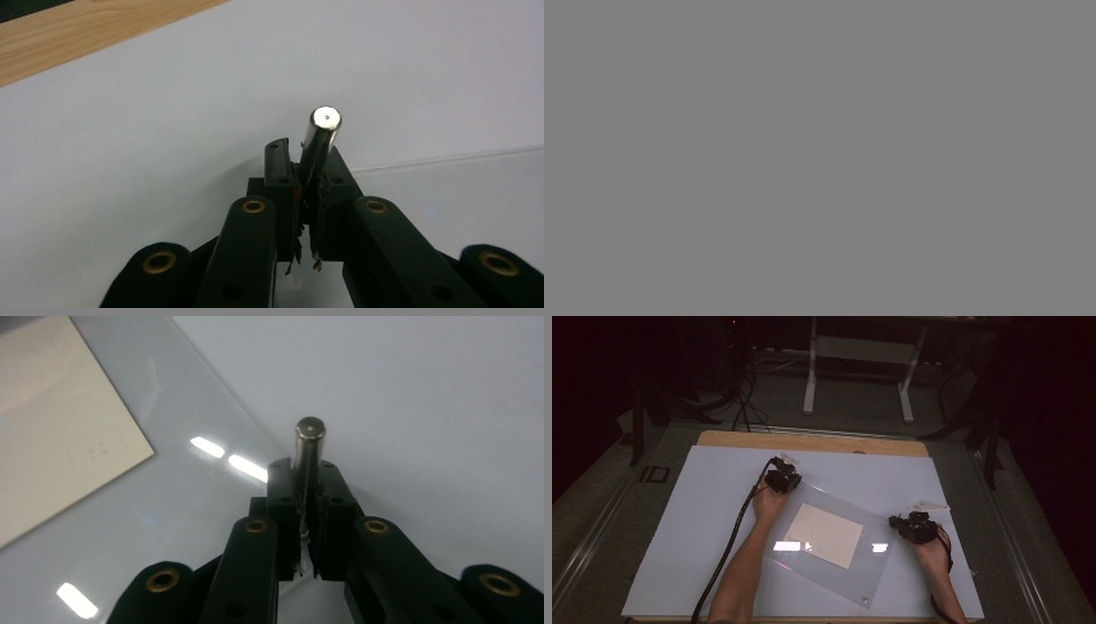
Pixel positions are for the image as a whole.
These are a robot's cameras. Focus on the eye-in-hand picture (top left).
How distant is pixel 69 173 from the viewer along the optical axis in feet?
0.390

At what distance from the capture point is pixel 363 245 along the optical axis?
0.067 metres

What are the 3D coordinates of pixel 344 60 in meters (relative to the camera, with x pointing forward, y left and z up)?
(0.154, -0.041, 0.052)

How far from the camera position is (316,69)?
151 millimetres

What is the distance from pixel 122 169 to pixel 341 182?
0.094 meters

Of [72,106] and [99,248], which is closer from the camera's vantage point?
[99,248]

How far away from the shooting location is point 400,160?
0.124 meters

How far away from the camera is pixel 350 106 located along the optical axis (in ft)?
0.457

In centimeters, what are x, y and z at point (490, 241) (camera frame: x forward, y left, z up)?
(10.7, -8.6, -3.4)

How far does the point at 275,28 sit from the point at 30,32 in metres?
0.167

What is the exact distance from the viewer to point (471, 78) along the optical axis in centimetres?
14.9

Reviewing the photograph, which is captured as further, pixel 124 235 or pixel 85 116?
pixel 85 116

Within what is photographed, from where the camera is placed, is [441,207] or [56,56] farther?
[56,56]

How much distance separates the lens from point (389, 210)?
2.81 inches

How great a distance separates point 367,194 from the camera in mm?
117

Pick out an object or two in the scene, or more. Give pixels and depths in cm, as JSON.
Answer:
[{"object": "short metal pin", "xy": [319, 145], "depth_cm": 7.4}]

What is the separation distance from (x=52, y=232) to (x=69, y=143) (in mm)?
41

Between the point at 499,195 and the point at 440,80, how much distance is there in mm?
66
